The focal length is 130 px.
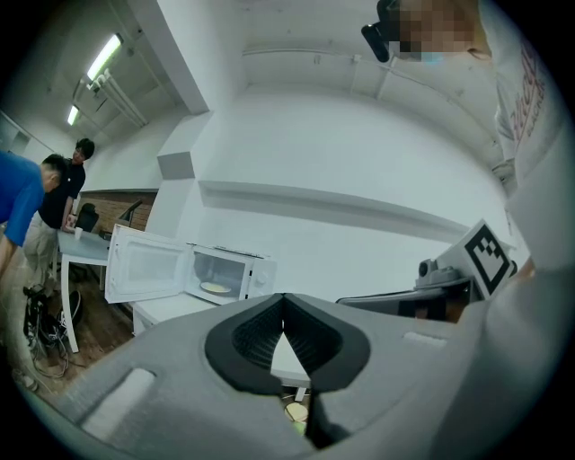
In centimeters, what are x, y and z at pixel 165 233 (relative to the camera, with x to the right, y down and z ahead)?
(-86.8, 3.4, 78.9)

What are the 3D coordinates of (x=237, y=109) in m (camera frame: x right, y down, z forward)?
(-0.529, -1.301, 1.147)

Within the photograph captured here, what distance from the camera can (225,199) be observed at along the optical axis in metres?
1.041

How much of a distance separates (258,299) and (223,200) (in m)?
1.106

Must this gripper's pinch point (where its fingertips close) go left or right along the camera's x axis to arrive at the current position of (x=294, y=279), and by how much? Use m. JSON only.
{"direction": "right", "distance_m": 0.045}

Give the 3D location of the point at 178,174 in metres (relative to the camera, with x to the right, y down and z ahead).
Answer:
(-0.877, -0.438, 0.891)

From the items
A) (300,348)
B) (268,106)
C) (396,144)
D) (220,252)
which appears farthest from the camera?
(268,106)

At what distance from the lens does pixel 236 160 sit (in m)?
0.940

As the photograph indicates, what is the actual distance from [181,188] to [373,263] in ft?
5.065

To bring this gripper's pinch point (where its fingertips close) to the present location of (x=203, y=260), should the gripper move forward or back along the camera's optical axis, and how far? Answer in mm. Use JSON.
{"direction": "forward", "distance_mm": 602}

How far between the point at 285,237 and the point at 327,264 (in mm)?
341

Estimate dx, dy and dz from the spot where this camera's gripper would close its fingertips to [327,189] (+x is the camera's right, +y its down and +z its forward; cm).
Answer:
(25.6, -30.6, 72.1)

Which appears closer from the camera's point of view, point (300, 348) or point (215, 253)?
point (300, 348)

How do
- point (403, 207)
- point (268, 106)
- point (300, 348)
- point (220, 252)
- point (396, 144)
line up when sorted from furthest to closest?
1. point (268, 106)
2. point (396, 144)
3. point (403, 207)
4. point (220, 252)
5. point (300, 348)

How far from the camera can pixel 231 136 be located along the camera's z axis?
1.028 meters

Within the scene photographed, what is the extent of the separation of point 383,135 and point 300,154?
0.880 m

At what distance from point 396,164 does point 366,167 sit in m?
0.329

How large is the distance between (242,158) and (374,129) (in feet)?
4.076

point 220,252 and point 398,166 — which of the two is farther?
point 398,166

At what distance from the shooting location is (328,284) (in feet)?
2.750

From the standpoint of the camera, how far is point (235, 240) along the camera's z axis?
0.951 m

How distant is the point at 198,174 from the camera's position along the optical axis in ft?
2.969

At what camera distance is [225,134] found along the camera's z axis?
1043mm

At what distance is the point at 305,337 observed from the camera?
7.2 centimetres

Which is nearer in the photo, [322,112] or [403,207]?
[403,207]

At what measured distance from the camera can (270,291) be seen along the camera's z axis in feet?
1.629

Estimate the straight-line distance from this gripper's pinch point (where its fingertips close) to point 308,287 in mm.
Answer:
816
